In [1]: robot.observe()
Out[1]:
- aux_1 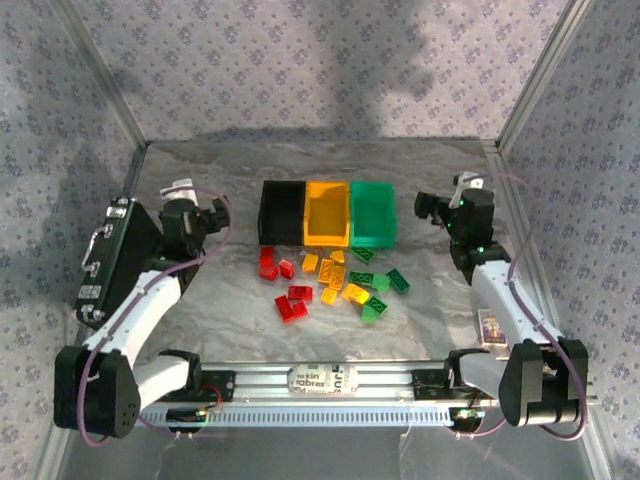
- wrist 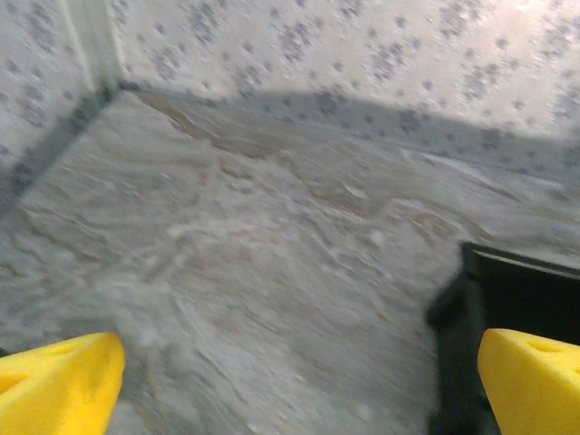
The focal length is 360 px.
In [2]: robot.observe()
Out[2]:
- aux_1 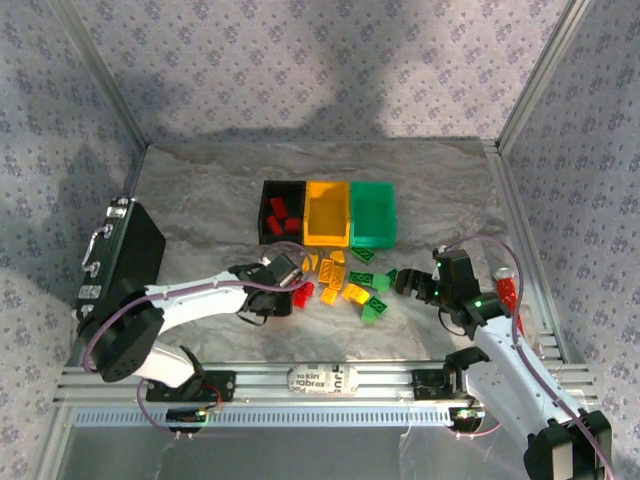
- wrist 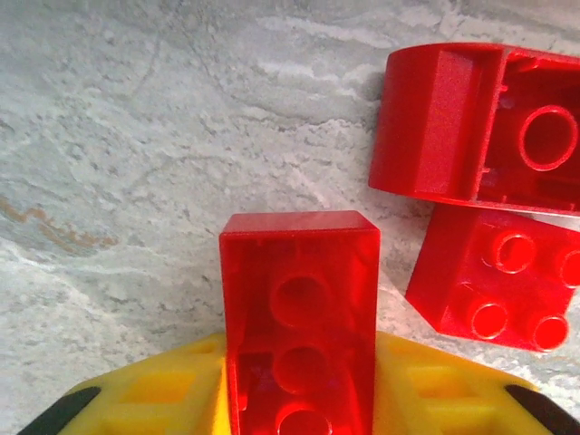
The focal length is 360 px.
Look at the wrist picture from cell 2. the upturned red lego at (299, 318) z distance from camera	7.5 cm.
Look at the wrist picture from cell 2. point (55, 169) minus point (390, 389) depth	2.3 cm.
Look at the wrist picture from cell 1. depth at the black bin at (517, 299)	29.4 cm.
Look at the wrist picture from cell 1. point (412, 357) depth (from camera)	29.9 cm.
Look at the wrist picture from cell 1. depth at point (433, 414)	27.1 cm.
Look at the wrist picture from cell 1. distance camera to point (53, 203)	35.3 cm.
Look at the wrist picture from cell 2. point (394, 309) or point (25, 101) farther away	Point (394, 309).
